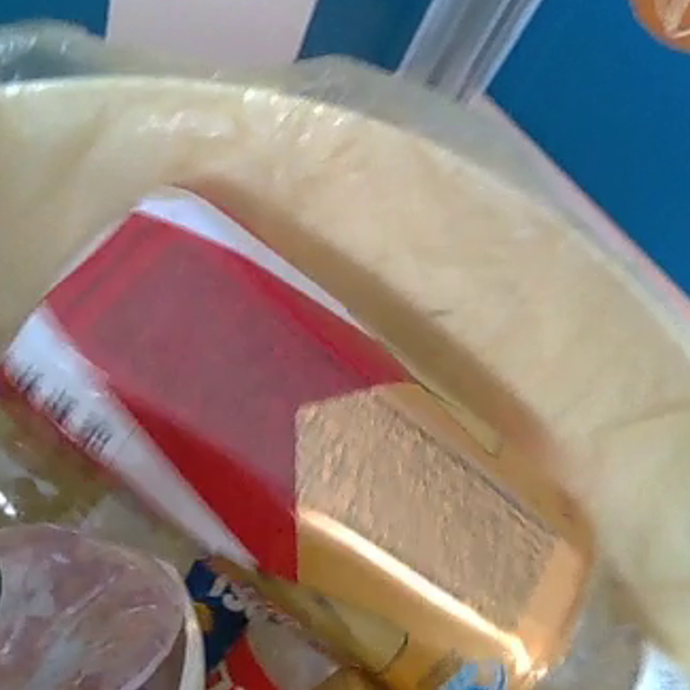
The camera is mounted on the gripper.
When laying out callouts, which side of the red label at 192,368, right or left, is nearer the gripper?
right
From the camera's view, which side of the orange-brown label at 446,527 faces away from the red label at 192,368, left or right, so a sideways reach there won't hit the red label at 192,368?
right
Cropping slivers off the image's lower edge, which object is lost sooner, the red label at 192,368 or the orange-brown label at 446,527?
the orange-brown label
